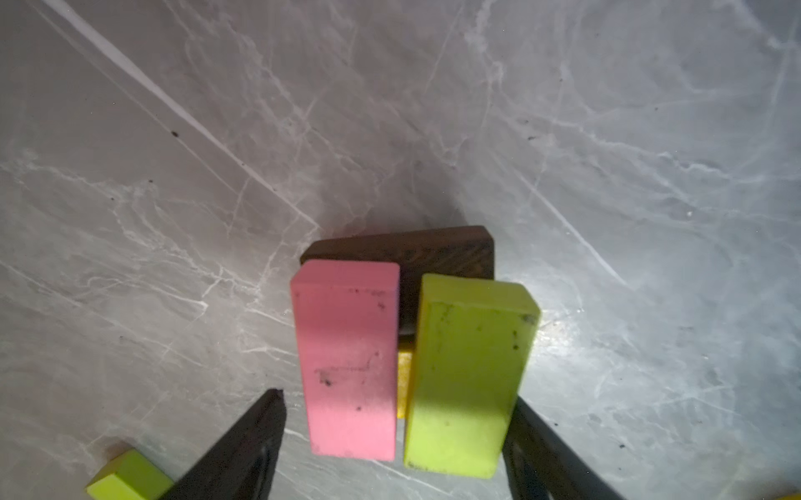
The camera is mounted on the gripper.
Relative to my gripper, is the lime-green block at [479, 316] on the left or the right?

Right.

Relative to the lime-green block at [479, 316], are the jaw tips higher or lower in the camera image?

Lower.

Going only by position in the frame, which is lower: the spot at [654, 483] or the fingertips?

The spot at [654, 483].

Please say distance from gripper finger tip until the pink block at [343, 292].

1.8 inches.

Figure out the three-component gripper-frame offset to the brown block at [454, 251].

0.8 inches to the right / 1.9 inches up / 0.5 inches forward.

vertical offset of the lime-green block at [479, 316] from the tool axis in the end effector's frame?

1.6 inches up.

